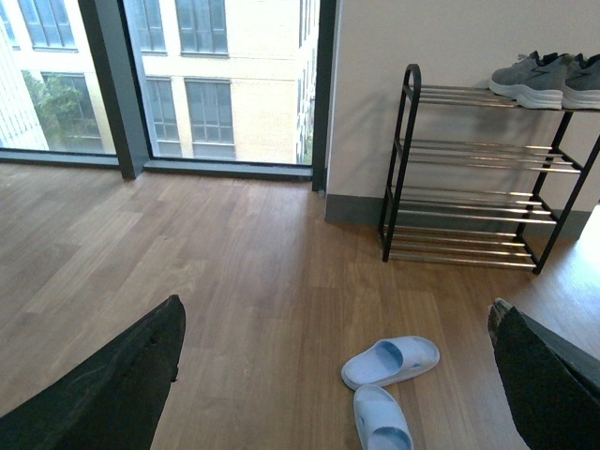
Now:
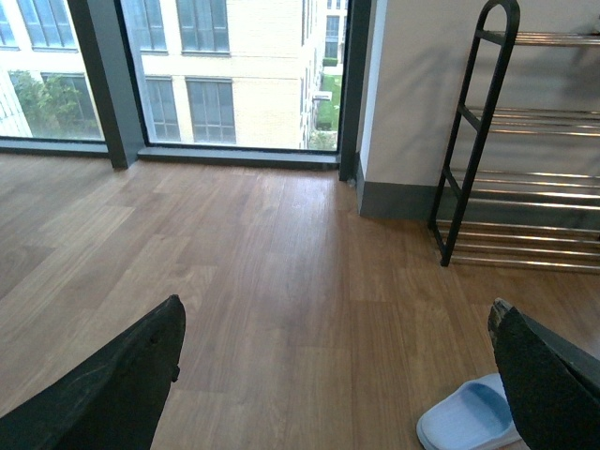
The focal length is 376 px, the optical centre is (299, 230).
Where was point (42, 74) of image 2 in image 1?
[43, 73]
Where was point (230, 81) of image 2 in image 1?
[228, 81]
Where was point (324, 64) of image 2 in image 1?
hidden
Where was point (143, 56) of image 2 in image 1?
[144, 57]
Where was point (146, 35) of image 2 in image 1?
[146, 35]
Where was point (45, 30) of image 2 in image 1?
[45, 30]
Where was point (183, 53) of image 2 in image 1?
[182, 54]
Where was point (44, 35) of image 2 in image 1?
[45, 34]
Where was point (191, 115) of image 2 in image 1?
[190, 115]
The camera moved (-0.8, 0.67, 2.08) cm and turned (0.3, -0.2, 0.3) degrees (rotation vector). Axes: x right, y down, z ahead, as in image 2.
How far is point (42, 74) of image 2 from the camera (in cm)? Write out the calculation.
Same point in image 1: (43, 73)
Lens distortion: small
With the camera's turn undone = (43, 73) rotated by (-0.3, 0.2, -0.3) degrees = (45, 77)
Disparity in x = 45 - 42 = 3 px, too small to triangulate
Depth by eye: about 160.2 cm
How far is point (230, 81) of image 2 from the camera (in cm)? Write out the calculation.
Same point in image 1: (228, 81)
Lens distortion: small
With the camera's turn undone = (228, 81) rotated by (-0.3, 0.2, -0.3) degrees = (229, 84)
Disparity in y = 84 - 81 = 3 px, too small to triangulate
Depth by eye: about 155.1 cm
